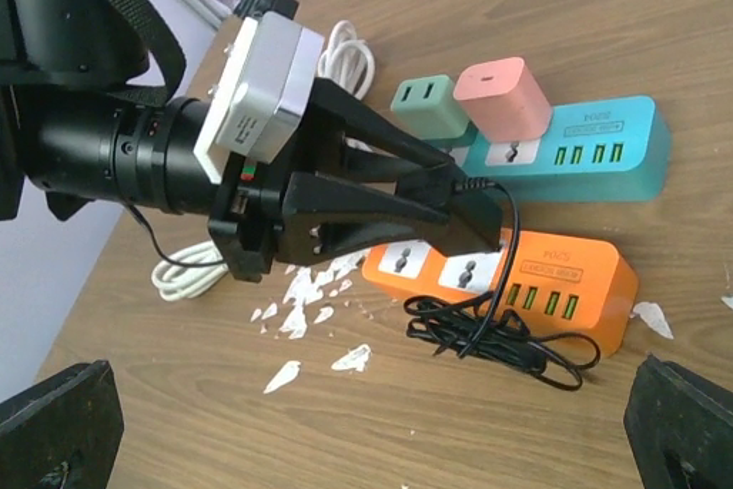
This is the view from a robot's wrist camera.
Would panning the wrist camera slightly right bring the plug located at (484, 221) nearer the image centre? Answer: yes
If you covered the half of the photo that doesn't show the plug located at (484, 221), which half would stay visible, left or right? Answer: right
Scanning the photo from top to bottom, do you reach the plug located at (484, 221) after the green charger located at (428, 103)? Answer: yes
